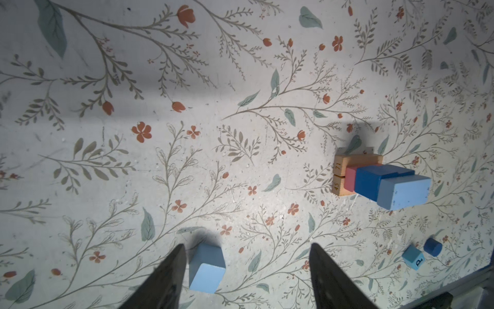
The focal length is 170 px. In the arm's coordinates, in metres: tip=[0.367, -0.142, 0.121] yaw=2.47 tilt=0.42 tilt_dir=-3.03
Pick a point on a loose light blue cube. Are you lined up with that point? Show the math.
Loose light blue cube: pixel (207, 269)
Where the gripper would land: (216, 185)
Gap right in the picture ~ -0.015 m
Gap up in the picture ~ -0.074 m
Picture right, in the arm's axes = (cos(yaw), sin(yaw)) = (cos(2.47), sin(2.47)) = (-0.783, 0.622)
Picture up, in the arm's axes = (-sin(yaw), cos(yaw)) = (-0.622, -0.783)
Move = gap right * picture right + gap up * picture up = -0.015 * (-0.783, 0.622) + (-0.074) * (-0.622, -0.783) = (0.058, 0.049) m
Target = tip + move = (0.367, -0.142) + (0.058, 0.049) = (0.425, -0.093) m
Length of the move = sqrt(0.058**2 + 0.049**2) = 0.076 m
Lined up (within 0.02 m)? 0.076 >= 0.02, so no
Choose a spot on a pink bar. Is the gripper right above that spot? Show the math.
Pink bar: pixel (350, 178)
Where the gripper would land: (216, 185)
Gap right in the picture ~ 0.171 m
Gap up in the picture ~ -0.001 m
Picture right, in the arm's axes = (cos(yaw), sin(yaw)) = (cos(2.47), sin(2.47)) = (-0.783, 0.622)
Picture up, in the arm's axes = (-sin(yaw), cos(yaw)) = (-0.622, -0.783)
Move = gap right * picture right + gap up * picture up = 0.171 * (-0.783, 0.622) + (-0.001) * (-0.622, -0.783) = (-0.133, 0.107) m
Target = tip + move = (0.367, -0.142) + (-0.133, 0.107) = (0.234, -0.035) m
Length of the move = sqrt((-0.133)**2 + 0.107**2) = 0.171 m
Lined up (within 0.02 m)? 0.171 >= 0.02, so no
